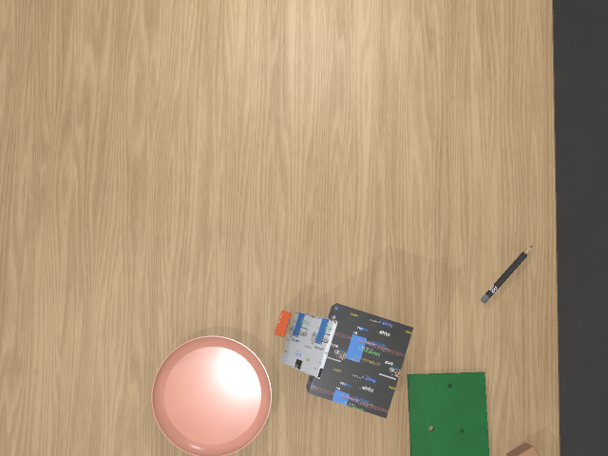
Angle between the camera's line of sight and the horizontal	83 degrees
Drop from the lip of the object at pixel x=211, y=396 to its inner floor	1.6 centimetres
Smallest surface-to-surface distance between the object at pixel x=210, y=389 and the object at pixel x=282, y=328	3.3 centimetres
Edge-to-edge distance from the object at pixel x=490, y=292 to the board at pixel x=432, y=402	8.4 centimetres
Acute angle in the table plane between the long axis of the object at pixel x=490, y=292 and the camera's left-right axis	47 degrees
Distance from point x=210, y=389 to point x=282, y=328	12.5 centimetres
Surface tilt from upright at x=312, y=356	18 degrees
